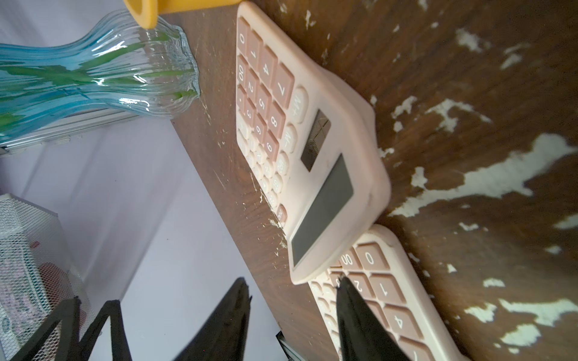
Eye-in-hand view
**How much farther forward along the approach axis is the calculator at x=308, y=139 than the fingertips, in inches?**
1.5 in or so.

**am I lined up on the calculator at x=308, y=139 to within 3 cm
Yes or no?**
no

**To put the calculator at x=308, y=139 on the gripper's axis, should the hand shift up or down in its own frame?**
It's up.

